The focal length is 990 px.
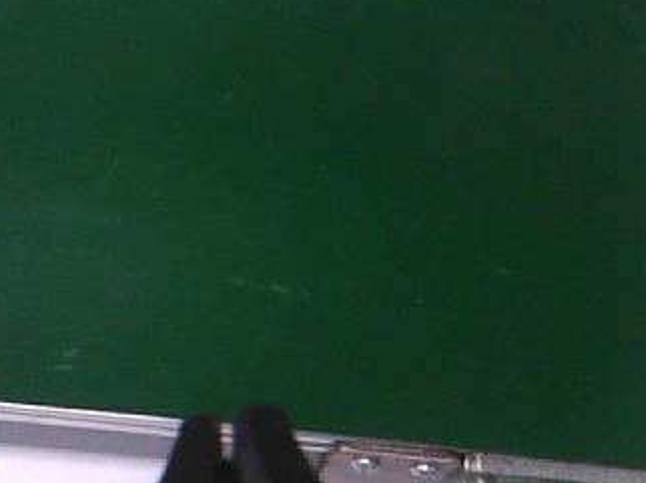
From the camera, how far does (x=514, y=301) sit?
0.924 ft

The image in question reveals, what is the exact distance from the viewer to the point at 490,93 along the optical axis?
0.305 m

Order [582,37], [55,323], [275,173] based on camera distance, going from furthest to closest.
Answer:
1. [582,37]
2. [275,173]
3. [55,323]

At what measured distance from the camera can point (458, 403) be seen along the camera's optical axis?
0.269 meters

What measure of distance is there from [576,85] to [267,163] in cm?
9.8

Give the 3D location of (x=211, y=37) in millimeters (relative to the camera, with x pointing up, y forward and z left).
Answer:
(63, 300, 34)

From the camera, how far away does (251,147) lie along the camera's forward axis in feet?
0.947

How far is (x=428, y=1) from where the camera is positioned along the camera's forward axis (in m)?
0.314

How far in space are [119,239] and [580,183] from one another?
13.5 centimetres

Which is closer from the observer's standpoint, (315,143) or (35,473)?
(315,143)

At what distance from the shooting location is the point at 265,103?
294mm

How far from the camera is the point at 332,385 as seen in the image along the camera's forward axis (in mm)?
266

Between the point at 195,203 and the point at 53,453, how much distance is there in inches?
4.09

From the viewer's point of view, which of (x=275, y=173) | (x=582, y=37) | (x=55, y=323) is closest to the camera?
(x=55, y=323)

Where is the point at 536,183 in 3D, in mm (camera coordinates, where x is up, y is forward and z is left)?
(17, 296, -62)

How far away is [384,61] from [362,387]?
0.102 metres

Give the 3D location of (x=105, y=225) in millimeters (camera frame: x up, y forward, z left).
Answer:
(4, 274, 61)

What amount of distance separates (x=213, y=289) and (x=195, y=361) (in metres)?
0.021

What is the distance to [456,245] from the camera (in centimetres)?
28.6

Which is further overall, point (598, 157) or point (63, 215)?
point (598, 157)

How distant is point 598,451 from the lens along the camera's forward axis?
269 millimetres

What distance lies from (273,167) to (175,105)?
0.035 meters

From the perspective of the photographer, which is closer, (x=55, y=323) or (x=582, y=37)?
(x=55, y=323)
